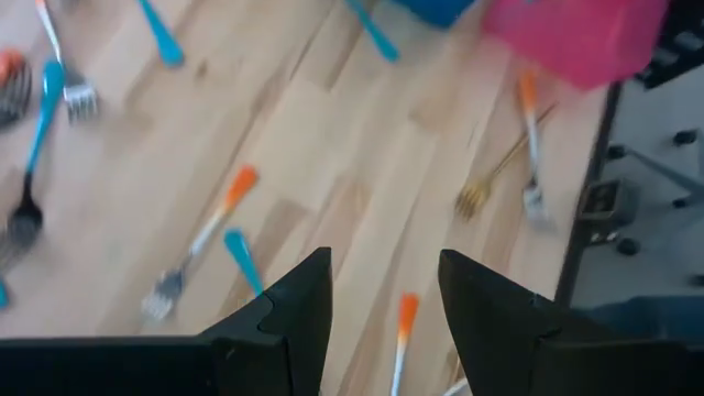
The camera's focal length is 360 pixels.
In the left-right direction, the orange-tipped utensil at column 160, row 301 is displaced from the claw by 19cm to the left.
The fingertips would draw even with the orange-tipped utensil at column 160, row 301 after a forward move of 17cm.
